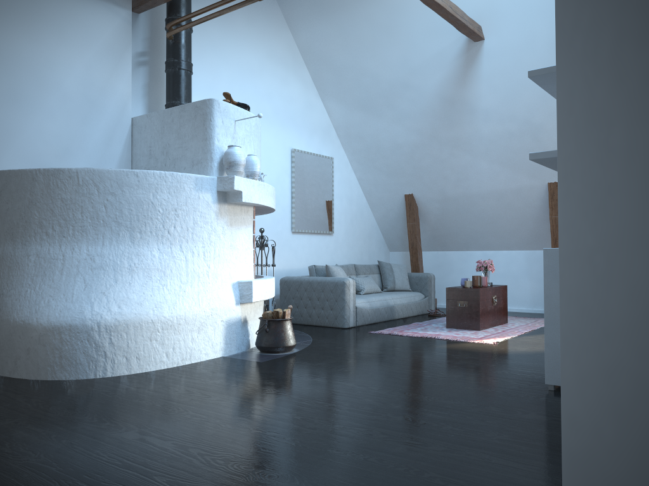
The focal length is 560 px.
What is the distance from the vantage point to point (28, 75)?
16.2ft

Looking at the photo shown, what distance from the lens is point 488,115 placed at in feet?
24.4

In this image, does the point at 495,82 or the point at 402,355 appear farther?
the point at 495,82

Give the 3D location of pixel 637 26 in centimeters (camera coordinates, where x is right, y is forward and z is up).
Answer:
(76, 137, 53)

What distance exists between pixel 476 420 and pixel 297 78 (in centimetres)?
625

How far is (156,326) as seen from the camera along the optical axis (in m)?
4.35

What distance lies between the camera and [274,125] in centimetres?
772

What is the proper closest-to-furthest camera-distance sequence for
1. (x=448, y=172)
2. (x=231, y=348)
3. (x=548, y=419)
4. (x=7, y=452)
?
(x=7, y=452), (x=548, y=419), (x=231, y=348), (x=448, y=172)

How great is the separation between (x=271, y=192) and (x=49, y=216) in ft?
6.79

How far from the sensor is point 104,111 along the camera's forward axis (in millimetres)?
5498

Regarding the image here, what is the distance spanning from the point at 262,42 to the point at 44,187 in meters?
4.08

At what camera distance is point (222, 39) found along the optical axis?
699 centimetres

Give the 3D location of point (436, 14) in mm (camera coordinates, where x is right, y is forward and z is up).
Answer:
(1377, 6882, 2797)

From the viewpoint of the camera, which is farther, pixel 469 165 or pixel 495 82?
pixel 469 165

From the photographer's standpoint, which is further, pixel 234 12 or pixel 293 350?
pixel 234 12

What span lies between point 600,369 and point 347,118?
292 inches

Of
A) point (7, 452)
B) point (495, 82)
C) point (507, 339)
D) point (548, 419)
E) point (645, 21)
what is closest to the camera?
point (645, 21)

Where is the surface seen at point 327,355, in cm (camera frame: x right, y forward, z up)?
(3, 496, -99)

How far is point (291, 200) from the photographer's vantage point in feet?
26.2

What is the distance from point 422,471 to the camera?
2275 millimetres

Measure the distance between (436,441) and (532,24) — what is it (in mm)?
5443

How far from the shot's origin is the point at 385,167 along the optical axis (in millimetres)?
8853

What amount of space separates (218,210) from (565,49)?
3.75 m
